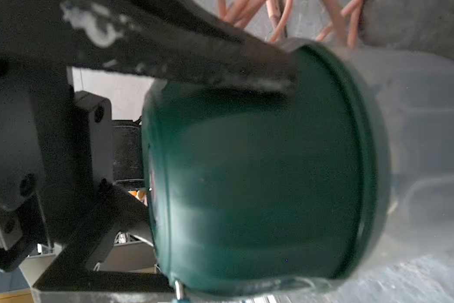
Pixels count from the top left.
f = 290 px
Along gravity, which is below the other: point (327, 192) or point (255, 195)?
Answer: Point (327, 192)
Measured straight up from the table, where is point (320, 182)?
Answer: 7.4 centimeters
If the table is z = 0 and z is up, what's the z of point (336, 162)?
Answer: 6.9 centimeters
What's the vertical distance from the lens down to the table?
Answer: 12.8 centimeters
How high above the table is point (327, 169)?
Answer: 7.2 centimeters
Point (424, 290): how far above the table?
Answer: 0.0 centimeters
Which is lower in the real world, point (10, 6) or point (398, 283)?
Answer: Point (398, 283)
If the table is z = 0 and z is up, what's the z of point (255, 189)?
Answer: 9.3 centimeters
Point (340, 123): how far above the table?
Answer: 6.6 centimeters
